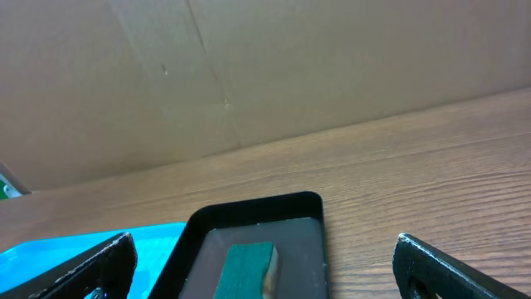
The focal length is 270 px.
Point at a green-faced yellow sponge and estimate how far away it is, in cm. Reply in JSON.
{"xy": [247, 279], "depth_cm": 26.9}
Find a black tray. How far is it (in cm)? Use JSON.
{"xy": [241, 223], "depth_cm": 39.5}
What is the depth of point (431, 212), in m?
0.325
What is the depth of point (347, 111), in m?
0.603
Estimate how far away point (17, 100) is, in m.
0.668
